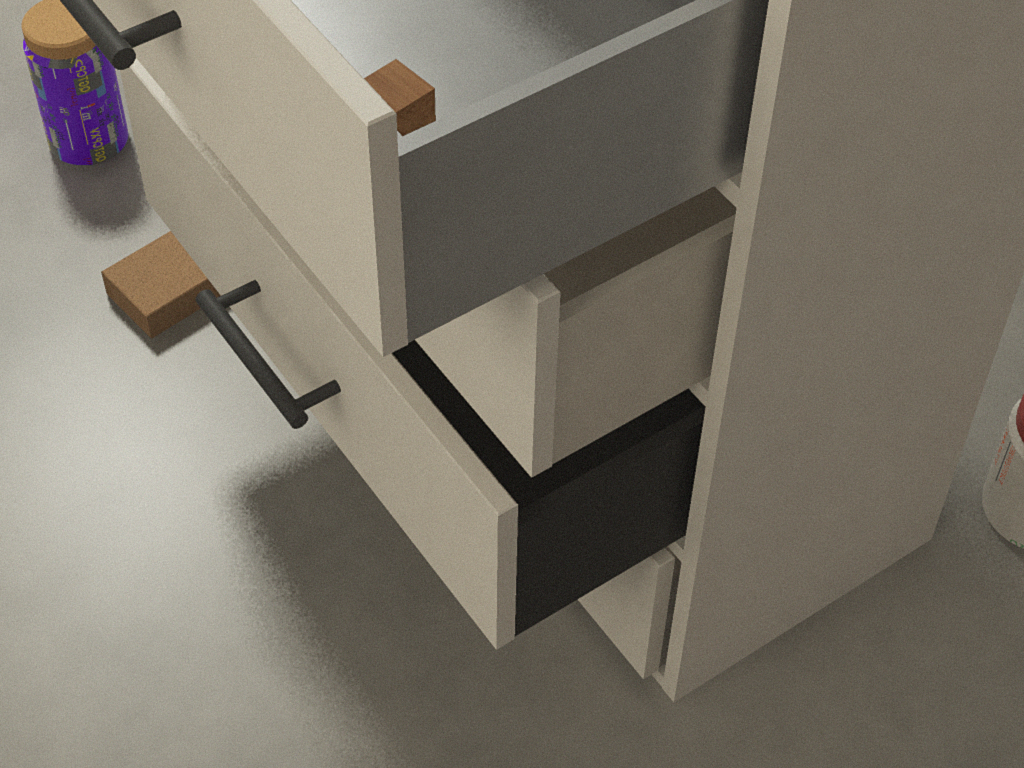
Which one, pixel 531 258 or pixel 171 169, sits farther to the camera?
pixel 171 169

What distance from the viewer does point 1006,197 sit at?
95.2 cm

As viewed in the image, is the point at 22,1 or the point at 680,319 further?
the point at 22,1

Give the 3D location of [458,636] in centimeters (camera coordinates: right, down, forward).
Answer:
(-3.4, 16.3, 119.1)

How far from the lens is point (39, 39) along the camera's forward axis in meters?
1.352

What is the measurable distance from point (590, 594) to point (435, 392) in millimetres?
170

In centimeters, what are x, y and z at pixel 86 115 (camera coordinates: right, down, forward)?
(-32.3, -20.4, 140.2)

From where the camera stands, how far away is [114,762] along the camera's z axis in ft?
3.719

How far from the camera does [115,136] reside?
1.436 m

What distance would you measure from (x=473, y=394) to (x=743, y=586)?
27.2cm

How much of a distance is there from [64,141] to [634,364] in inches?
27.42

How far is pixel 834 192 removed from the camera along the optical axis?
2.761 ft

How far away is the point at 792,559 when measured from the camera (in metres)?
1.118

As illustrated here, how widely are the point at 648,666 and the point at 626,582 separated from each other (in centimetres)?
7.1

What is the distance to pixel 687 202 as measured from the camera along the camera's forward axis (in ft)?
3.306

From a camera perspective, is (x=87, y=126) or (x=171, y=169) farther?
(x=87, y=126)

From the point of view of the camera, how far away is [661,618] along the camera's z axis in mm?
1108
